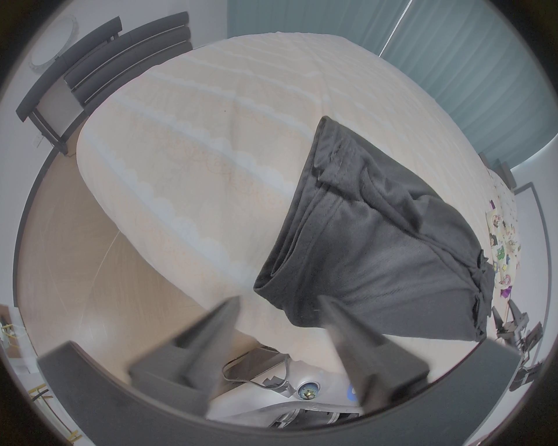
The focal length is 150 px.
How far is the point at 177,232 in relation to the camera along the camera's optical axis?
10.3cm

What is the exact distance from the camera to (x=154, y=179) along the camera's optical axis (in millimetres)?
108

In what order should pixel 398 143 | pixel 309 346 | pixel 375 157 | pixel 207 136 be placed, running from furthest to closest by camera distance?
1. pixel 398 143
2. pixel 375 157
3. pixel 207 136
4. pixel 309 346

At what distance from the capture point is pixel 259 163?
5.08 inches

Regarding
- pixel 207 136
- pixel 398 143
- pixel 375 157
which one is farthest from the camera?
pixel 398 143

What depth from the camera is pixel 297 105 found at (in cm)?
16.4

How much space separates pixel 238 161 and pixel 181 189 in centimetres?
5.4

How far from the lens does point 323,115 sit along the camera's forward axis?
166 mm

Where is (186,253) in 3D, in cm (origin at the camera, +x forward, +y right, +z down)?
(10.1, -6.9, 2.2)

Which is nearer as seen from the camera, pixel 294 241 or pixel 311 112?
pixel 294 241

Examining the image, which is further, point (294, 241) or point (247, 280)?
point (294, 241)

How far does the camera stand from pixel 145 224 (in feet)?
0.329

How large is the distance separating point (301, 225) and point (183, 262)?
97 mm

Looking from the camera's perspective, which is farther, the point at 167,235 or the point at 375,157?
the point at 375,157

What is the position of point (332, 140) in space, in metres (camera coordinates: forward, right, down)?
(0.139, 0.055, -0.085)

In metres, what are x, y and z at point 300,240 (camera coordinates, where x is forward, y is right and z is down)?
(0.126, 0.018, 0.015)

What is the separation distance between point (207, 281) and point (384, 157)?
0.765ft

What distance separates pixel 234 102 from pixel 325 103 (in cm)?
12.8

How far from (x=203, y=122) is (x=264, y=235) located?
0.462 feet

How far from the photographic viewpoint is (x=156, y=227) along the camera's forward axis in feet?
0.333

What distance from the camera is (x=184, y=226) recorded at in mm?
104

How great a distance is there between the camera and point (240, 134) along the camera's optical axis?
136 mm

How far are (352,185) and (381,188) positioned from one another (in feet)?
0.116
